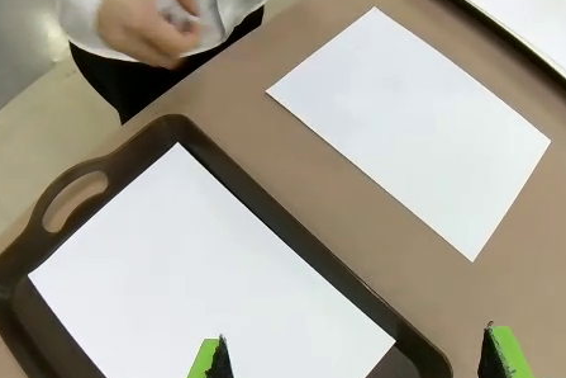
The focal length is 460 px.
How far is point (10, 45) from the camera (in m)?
1.42
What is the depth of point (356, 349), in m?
0.41
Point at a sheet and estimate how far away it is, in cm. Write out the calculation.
Location: (386, 99)
Opposite edges: (324, 47), (512, 201)
Size in pixels = √((512 − 324)² + (201 − 47)²) = 243 px
Physical size ≈ 29.2 cm
Depth = focal length × physical size / size in pixels = 460 × 29.2 / 243 = 55.3 cm
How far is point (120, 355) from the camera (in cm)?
36.9
